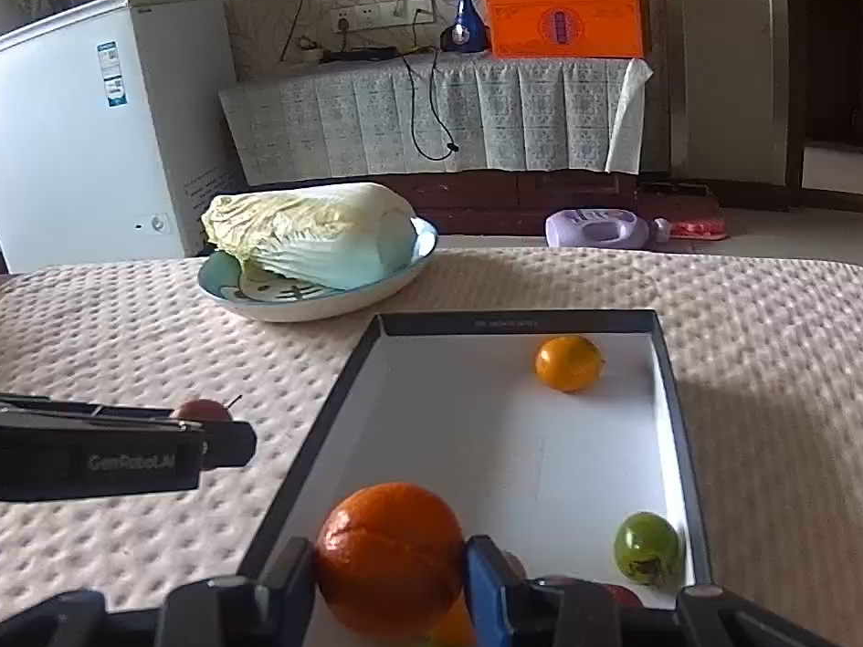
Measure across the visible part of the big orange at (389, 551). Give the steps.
Real size ≈ 3.2 cm
Edge pixels: (389, 484), (389, 637)
Size in pixels = 637 - 484 = 153 px
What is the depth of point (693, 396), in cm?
37.1
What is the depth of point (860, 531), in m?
0.257
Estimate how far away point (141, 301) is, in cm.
60.6
